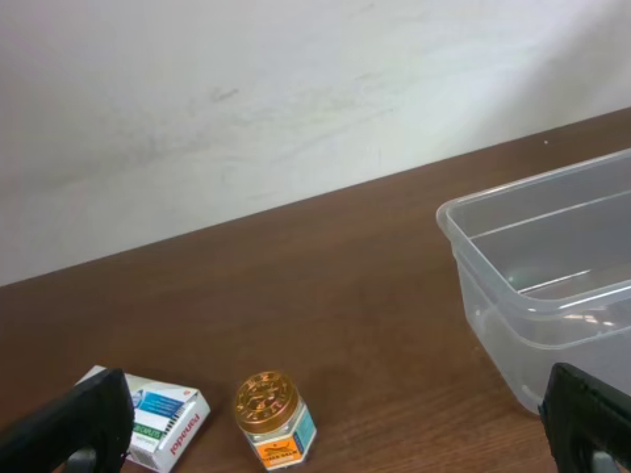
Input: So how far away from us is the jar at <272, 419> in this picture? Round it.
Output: around 25 cm
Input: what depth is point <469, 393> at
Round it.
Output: around 29 cm
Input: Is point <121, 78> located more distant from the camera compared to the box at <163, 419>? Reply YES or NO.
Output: YES
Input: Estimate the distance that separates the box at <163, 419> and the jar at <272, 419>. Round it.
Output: around 10 cm
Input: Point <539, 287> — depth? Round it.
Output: around 34 cm
